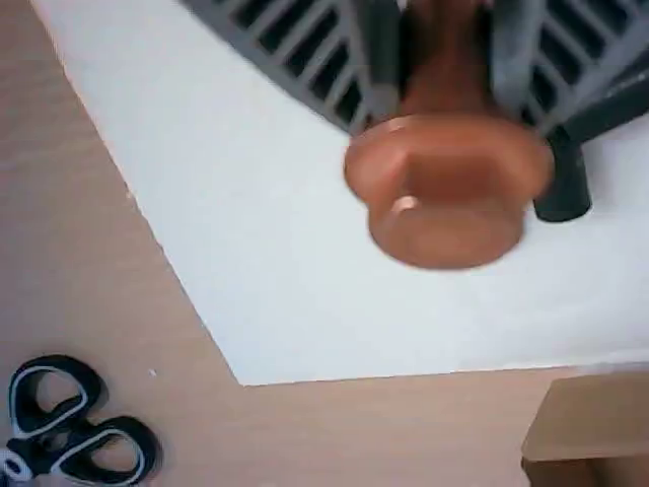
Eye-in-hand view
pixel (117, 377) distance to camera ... 240 millimeters.
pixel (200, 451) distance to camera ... 243 millimeters.
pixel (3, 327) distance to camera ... 241 millimeters.
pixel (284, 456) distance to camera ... 239 millimeters.
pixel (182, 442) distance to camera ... 244 millimeters.
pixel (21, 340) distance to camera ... 240 millimeters.
